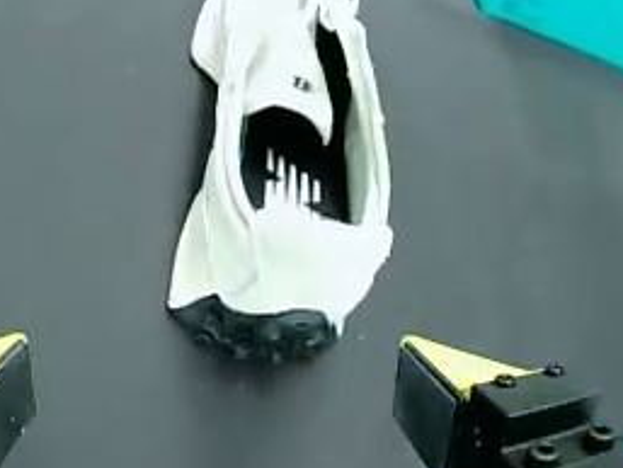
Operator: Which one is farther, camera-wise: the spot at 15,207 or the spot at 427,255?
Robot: spot at 427,255
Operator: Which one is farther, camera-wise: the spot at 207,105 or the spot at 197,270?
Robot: spot at 207,105
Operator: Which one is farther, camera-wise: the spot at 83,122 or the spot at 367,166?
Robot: spot at 83,122
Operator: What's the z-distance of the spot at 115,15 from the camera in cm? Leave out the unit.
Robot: 31.3
